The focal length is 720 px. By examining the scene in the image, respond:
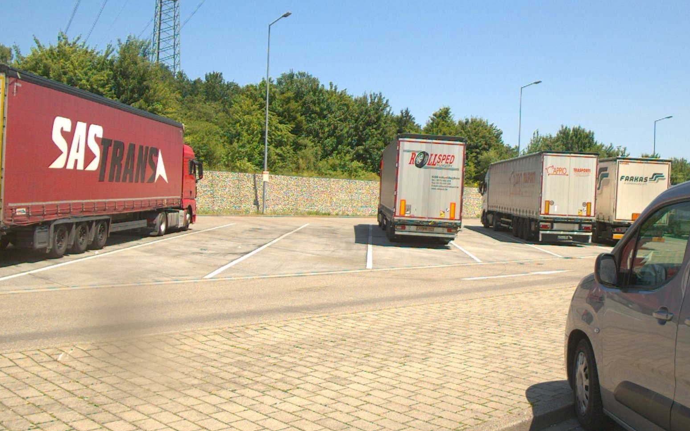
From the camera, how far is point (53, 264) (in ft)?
55.1

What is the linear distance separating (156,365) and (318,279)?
30.7 ft

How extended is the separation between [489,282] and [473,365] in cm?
876

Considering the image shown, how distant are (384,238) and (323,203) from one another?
22.7 meters

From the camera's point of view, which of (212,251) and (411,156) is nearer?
(212,251)

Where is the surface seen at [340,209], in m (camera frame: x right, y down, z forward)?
(-0.30, -0.46, 53.68)

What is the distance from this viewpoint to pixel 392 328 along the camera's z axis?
8.41m

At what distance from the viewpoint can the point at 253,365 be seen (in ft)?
21.3

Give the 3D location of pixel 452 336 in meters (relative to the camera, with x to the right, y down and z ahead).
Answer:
(1.22, 1.30, 8.09)

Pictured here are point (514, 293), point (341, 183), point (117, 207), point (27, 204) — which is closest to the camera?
point (514, 293)

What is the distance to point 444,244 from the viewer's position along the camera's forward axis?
29006 millimetres

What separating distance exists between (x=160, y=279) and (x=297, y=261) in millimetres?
5331

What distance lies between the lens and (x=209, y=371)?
619cm

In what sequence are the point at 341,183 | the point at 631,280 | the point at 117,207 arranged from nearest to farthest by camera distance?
the point at 631,280 → the point at 117,207 → the point at 341,183

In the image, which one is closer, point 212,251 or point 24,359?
point 24,359

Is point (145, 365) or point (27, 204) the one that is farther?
point (27, 204)

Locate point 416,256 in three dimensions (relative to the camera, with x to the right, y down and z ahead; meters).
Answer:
(2.27, 1.25, 22.77)

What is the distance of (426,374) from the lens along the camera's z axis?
20.5 ft

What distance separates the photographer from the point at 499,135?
72467 mm

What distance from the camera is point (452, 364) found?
666cm

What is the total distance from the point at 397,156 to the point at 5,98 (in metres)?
14.3

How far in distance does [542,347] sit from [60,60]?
4246 cm

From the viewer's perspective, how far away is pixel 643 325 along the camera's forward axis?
422 cm
